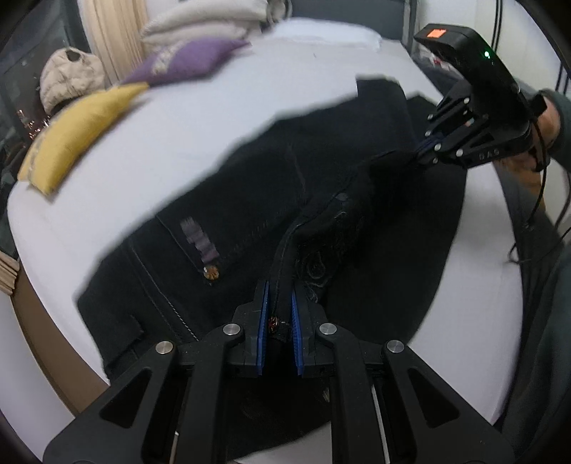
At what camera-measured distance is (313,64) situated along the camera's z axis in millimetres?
669

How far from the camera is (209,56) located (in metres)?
0.558

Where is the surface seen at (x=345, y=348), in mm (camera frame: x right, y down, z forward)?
(21, 38, 65)

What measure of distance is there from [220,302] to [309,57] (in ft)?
3.283

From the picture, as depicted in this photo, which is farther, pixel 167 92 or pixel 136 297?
pixel 167 92

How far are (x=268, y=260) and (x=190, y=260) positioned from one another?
7.6 cm

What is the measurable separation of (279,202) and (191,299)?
0.432 ft

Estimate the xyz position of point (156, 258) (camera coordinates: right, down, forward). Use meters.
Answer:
(-0.128, 0.024, 0.200)

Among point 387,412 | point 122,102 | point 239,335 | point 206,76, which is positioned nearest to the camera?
point 387,412

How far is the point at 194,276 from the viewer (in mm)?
195

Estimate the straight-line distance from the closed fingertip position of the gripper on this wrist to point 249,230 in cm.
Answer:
9.9

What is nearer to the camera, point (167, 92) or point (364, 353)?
point (364, 353)

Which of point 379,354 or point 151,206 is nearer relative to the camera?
point 379,354

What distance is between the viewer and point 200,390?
0.047m

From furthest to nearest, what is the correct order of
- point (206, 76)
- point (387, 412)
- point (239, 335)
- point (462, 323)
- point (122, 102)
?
point (206, 76), point (122, 102), point (462, 323), point (239, 335), point (387, 412)

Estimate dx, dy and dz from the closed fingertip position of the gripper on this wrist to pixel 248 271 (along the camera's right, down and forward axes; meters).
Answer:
(-0.031, -0.001, 0.069)

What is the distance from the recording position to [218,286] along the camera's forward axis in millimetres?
191

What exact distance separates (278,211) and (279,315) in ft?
0.468

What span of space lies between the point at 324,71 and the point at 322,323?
81.9 cm

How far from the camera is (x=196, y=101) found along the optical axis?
19.79 inches

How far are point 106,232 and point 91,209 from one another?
0.091 meters

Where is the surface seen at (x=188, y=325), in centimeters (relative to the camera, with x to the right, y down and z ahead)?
(-8.0, 7.8, 16.8)

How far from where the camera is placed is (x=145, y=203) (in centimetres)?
30.1

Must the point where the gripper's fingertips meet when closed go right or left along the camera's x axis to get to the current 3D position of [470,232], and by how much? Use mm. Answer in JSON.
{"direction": "right", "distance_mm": 260}

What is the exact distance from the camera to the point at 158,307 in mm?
175

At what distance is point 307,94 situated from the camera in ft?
1.638

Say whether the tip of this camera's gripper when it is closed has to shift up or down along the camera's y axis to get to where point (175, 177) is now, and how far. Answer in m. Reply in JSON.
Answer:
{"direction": "up", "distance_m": 0.130}
